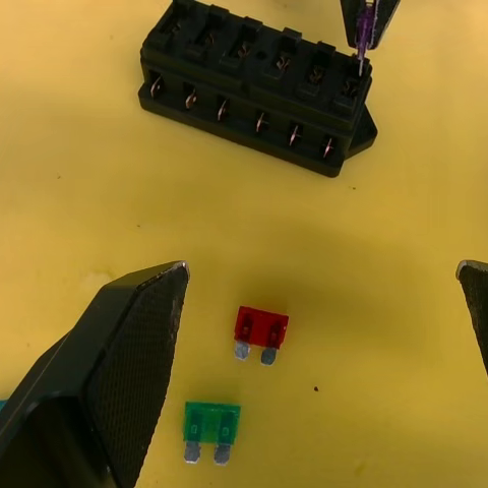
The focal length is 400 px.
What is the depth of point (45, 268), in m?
0.14
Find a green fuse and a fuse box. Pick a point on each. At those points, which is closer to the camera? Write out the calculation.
Green fuse: at (212, 423), depth ≈ 12.7 cm
Fuse box: at (257, 85), depth ≈ 15.4 cm
Comparison: 12.7 < 15.4
Answer: green fuse
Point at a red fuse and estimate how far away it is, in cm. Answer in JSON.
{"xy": [261, 327], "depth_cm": 14.0}
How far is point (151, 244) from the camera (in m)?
0.15
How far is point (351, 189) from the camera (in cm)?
17.2
